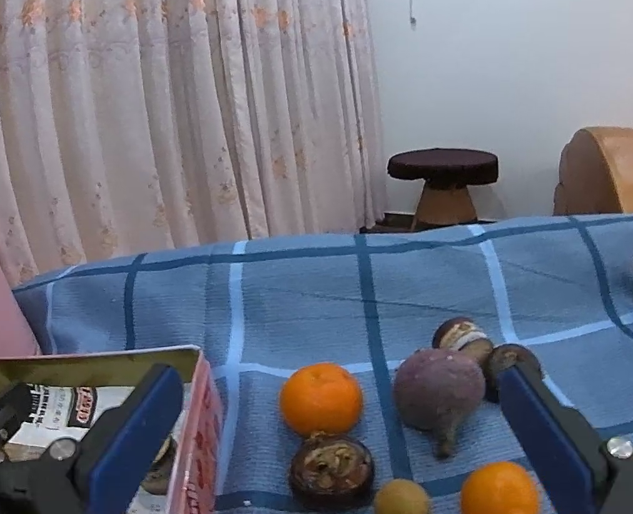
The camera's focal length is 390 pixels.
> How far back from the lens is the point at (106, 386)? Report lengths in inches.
9.7 inches
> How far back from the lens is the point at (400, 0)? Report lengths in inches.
81.3 inches
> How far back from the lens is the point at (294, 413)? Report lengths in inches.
7.9 inches
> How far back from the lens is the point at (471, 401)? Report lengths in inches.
7.1 inches
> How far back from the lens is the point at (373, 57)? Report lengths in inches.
89.5 inches
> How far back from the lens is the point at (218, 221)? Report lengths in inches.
55.1 inches
